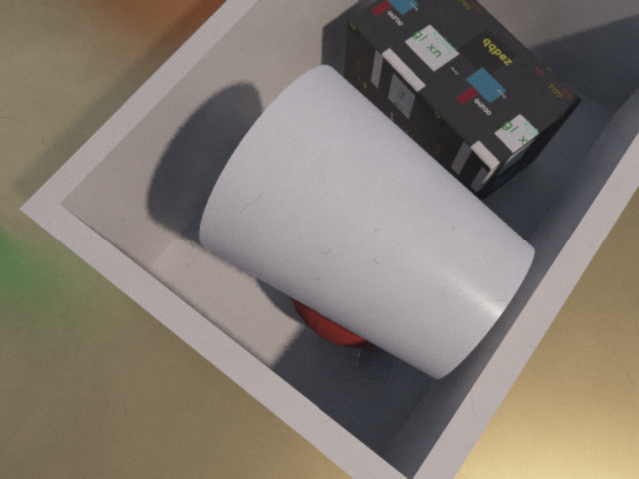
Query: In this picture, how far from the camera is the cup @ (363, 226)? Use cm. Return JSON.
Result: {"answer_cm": 19.2}
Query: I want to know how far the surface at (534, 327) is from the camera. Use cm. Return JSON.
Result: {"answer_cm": 22.0}
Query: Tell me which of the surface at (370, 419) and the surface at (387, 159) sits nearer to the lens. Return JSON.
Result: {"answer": "surface at (387, 159)"}
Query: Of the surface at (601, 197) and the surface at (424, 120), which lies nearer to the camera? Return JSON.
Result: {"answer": "surface at (601, 197)"}
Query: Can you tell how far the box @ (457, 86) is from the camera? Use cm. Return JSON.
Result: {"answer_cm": 30.5}
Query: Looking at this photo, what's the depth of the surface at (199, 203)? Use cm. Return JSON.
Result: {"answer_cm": 35.3}
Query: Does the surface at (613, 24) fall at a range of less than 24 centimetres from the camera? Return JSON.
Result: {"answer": false}
